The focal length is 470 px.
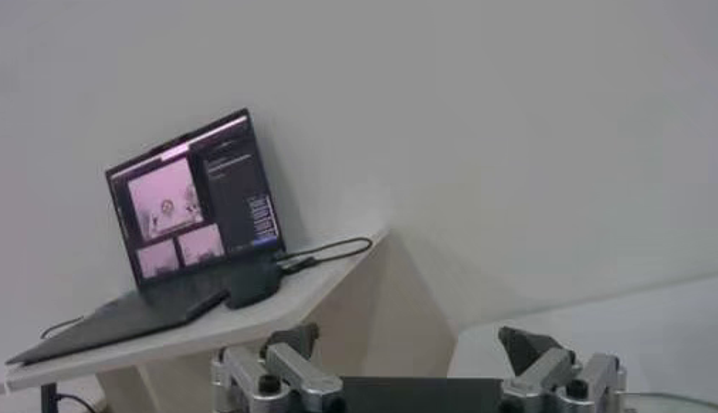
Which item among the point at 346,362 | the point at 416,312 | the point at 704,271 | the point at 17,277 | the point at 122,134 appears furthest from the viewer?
the point at 17,277

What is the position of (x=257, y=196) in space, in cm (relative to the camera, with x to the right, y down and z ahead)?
(-17.3, -1.6, 81.8)

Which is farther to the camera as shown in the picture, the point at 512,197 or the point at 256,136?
the point at 256,136

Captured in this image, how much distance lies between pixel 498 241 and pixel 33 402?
1.218 meters

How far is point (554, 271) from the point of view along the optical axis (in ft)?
2.253

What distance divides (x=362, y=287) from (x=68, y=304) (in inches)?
27.91

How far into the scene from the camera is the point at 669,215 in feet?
2.026

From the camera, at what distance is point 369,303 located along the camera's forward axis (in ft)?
2.653

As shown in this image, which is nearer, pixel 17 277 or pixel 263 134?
pixel 263 134

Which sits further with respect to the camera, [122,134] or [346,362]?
[122,134]

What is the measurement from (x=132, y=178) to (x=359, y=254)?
21.10 inches

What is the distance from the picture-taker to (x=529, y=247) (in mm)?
694

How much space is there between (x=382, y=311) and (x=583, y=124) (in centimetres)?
43.8

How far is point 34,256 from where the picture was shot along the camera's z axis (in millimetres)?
1083

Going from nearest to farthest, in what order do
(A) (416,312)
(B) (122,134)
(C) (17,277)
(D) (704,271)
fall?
(D) (704,271), (A) (416,312), (B) (122,134), (C) (17,277)

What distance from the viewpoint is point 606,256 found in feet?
2.153

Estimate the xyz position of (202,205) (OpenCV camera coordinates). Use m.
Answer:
(-0.281, -0.002, 0.864)

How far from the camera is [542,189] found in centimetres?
67.1

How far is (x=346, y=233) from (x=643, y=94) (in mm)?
488

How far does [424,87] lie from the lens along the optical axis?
707 mm

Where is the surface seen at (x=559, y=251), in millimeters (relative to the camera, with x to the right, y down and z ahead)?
(302, 68, 679)

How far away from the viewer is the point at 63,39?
0.934 m

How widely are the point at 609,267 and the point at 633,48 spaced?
0.305m
